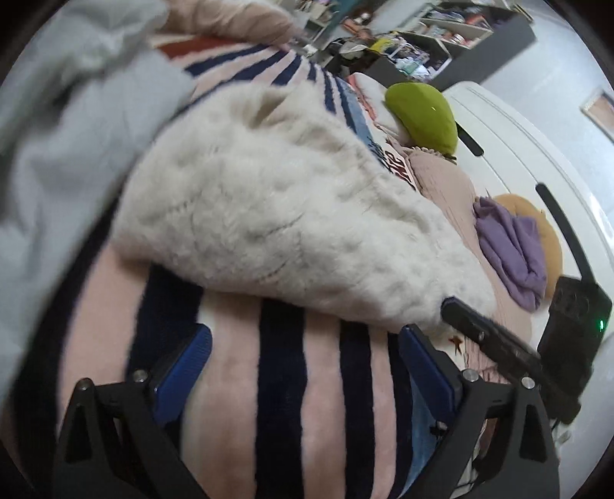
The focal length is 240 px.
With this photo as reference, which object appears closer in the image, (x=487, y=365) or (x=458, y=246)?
(x=458, y=246)

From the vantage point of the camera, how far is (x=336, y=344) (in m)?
0.167

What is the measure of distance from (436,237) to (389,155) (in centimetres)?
43.3

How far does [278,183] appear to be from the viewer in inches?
4.43

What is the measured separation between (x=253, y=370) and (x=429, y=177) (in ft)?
2.096

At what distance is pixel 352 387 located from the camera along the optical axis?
15.5 centimetres

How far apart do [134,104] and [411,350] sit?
0.783 ft

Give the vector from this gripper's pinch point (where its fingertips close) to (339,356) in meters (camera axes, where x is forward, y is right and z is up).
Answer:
(0.034, 0.026, -0.037)

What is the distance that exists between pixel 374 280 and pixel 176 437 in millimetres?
142

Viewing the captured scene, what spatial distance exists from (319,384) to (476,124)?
4.252 ft

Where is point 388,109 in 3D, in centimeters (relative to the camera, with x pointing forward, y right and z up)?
(73.0, 31.6, 57.5)

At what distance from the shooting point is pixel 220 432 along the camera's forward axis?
0.092m

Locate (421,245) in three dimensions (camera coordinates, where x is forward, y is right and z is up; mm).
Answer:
(199, 107, 13)

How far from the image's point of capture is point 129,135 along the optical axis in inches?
4.22

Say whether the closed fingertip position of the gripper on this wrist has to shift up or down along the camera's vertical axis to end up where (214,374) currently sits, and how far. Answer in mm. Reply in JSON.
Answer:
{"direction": "down", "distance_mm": 26}

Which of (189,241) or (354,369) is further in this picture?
(354,369)

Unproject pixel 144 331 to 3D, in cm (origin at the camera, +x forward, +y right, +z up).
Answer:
(9.5, -8.2, -3.7)

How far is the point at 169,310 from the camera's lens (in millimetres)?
109

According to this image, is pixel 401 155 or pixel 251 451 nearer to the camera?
pixel 251 451

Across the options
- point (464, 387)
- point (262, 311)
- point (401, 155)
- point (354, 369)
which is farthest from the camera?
point (401, 155)

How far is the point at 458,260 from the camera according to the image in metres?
0.229

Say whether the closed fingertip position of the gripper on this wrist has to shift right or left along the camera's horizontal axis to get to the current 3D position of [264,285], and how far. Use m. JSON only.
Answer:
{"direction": "left", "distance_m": 0.020}

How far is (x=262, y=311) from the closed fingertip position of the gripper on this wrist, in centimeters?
3.1

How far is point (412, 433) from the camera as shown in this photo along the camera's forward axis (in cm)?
16.4

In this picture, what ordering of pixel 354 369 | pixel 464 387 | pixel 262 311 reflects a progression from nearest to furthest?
1. pixel 464 387
2. pixel 262 311
3. pixel 354 369

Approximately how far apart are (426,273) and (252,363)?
14.8 cm

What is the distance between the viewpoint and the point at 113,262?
0.098 meters
